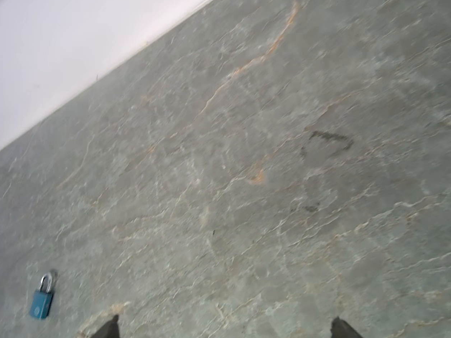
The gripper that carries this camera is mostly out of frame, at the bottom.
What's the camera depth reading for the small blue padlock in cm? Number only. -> 37.3
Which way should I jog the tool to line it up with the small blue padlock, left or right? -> left
